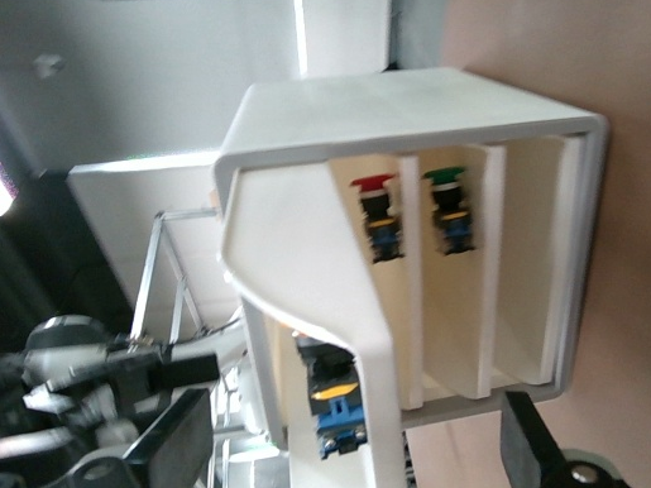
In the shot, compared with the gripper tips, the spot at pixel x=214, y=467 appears lower.
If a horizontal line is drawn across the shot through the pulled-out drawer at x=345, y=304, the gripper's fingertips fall below it.
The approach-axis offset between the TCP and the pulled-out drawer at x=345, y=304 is 4 centimetres.
